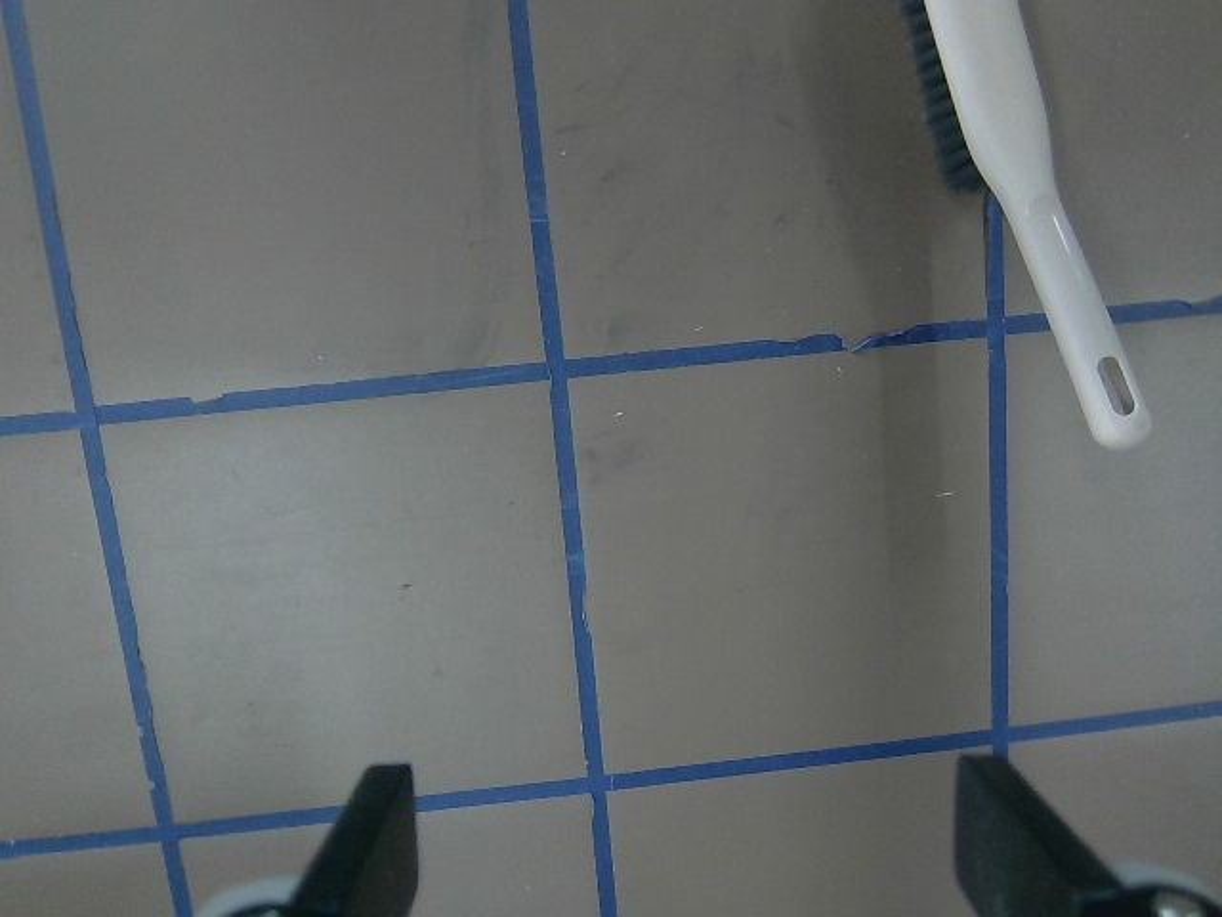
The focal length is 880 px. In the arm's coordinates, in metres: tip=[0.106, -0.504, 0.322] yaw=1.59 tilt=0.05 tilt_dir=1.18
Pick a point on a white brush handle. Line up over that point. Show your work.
White brush handle: pixel (982, 37)
Going straight down, the gripper lands at: (611, 499)
Gap right in the picture ≈ 0.170 m
Gap up in the picture ≈ 0.218 m
Picture right, in the arm's axes = (cos(yaw), sin(yaw)) = (cos(1.59), sin(1.59)) = (-0.019, 1.000)
Picture up, in the arm's axes = (-sin(yaw), cos(yaw)) = (-1.000, -0.019)
Move = gap right × picture right + gap up × picture up = 0.170 × (-0.019, 1.000) + 0.218 × (-1.000, -0.019) = (-0.221, 0.166) m
Goal = tip + move = (0.106, -0.504) + (-0.221, 0.166) = (-0.115, -0.338) m
Length of the move = √((-0.221)² + 0.166²) = 0.276 m
Already lined up (within 0.02 m)? 0.276 ≥ 0.02, so no
